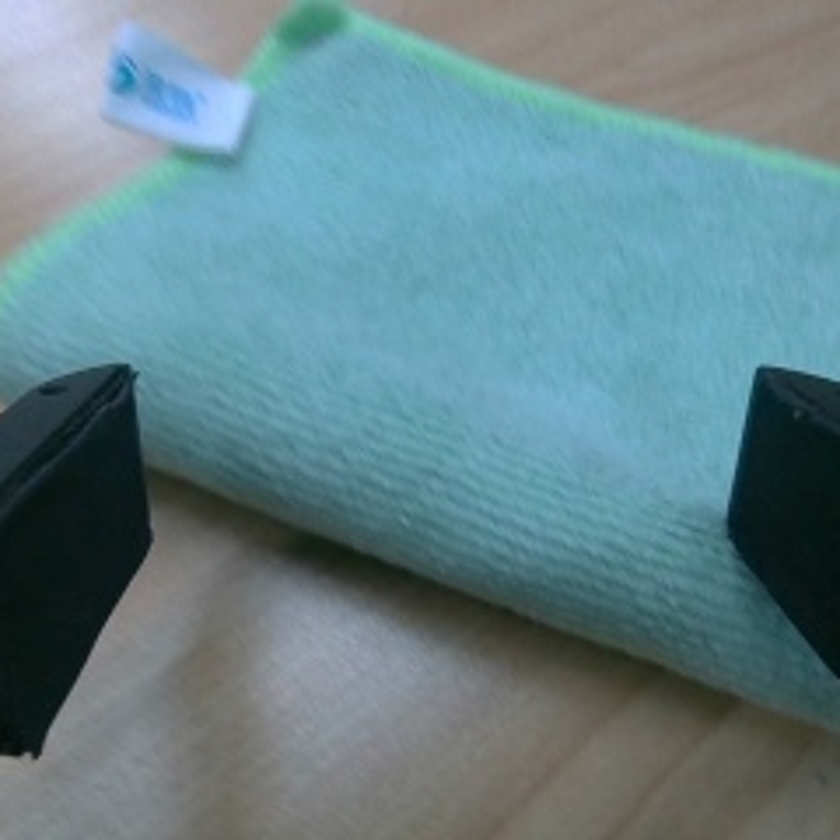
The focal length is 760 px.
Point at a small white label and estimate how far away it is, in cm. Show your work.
Pixel: (180, 99)
Opposite edges: (110, 69), (245, 118)
Size in the image = √((245 − 110)² + (118 − 69)²) = 144 px
Real size ≈ 2.9 cm
Depth = focal length × real size ÷ size in the image = 760 × 2.9 ÷ 144 = 15.3 cm
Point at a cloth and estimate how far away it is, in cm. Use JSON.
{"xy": [561, 369], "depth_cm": 13.1}
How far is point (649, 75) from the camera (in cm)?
18.9
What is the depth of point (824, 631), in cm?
8.3
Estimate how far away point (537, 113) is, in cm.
17.3
